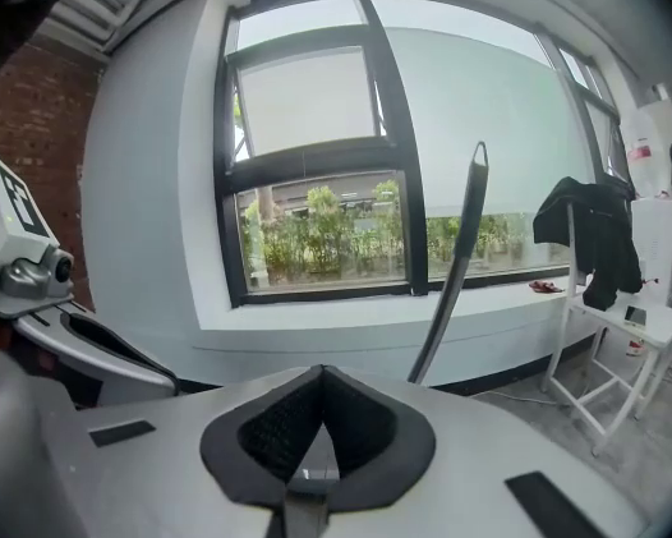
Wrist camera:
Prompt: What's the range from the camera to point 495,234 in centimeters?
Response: about 85.3 cm

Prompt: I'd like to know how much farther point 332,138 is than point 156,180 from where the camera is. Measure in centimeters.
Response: about 30.2 cm

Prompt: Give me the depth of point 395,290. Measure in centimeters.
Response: about 86.3 cm

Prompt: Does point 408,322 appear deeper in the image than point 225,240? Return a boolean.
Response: false

